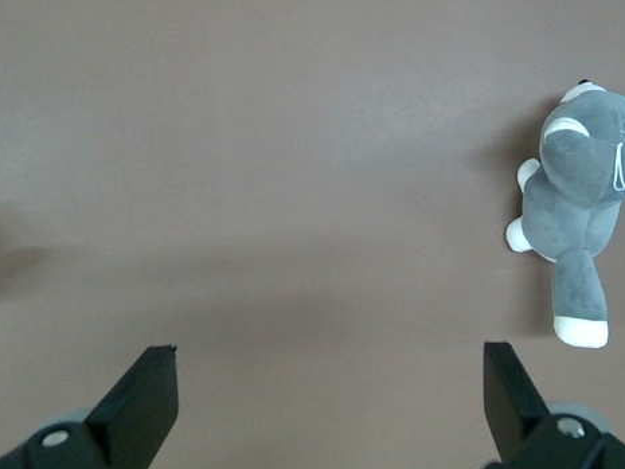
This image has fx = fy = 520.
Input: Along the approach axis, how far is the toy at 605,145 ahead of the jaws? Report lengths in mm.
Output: Approx. 325 millimetres.
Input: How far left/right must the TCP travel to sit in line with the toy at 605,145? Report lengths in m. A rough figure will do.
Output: It's 0.24 metres right.
